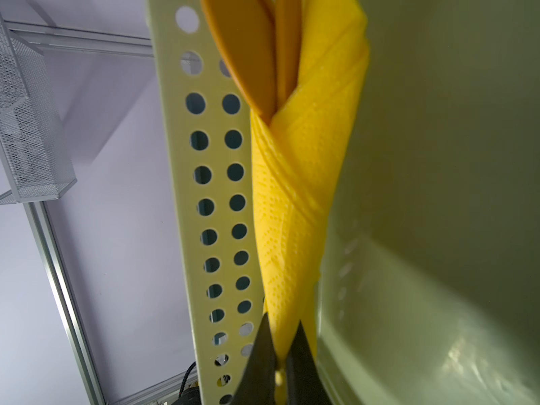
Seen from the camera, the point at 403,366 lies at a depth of 10 centimeters.
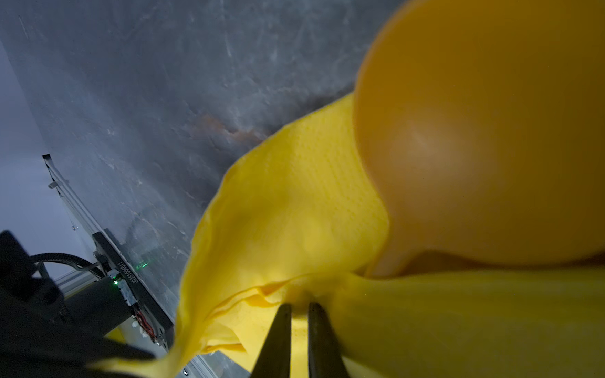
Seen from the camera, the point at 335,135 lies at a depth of 6 centimeters.
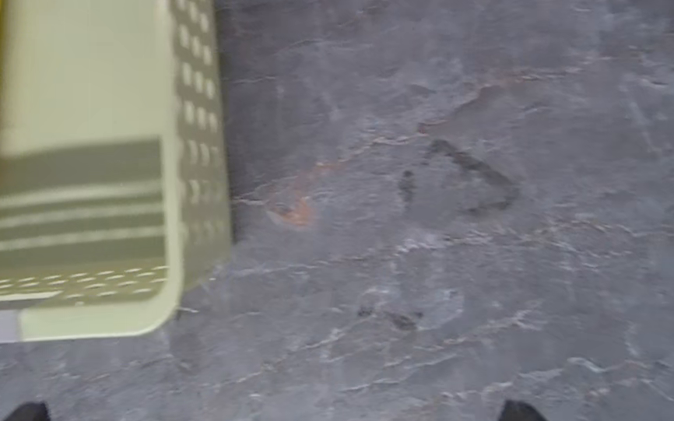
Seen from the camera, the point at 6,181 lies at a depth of 27 centimeters.
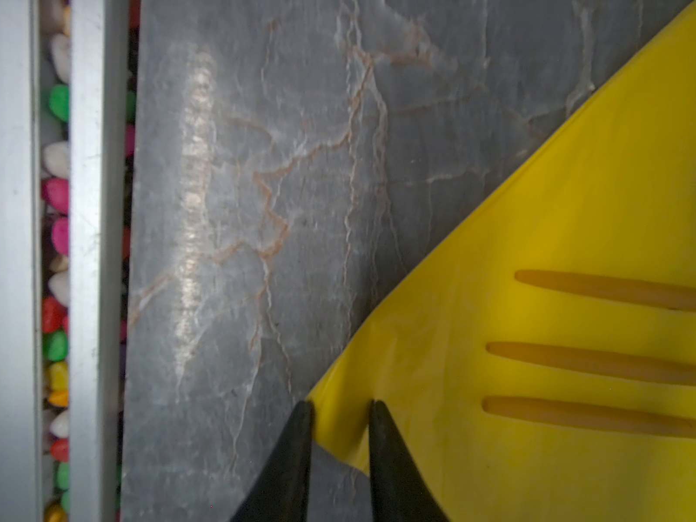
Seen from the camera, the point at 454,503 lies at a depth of 12 centimeters.
